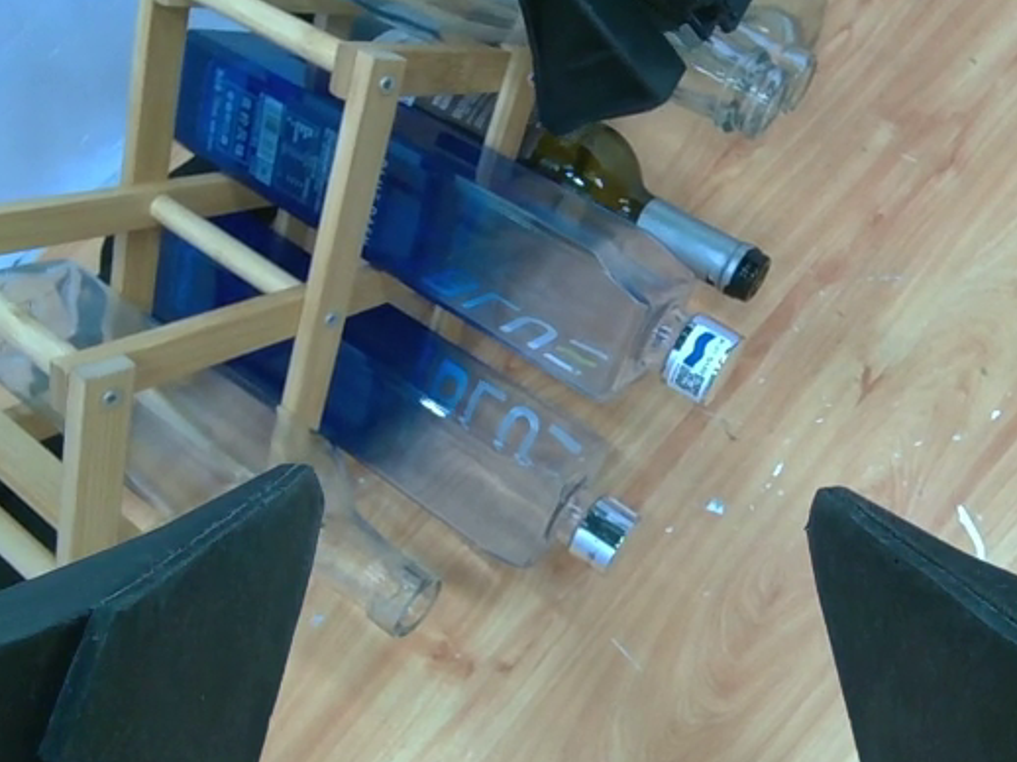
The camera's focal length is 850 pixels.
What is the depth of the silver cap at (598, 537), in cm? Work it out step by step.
True size ≈ 3.1 cm
Endpoints: (585, 559), (621, 502)
Size in the image = √((621 − 585)² + (559 − 502)²) = 67 px
Depth = focal length × true size ÷ size in the image = 850 × 3.1 ÷ 67 = 39.3 cm
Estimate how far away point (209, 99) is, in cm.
41.6
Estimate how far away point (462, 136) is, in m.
0.400
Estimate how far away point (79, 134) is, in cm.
59.9
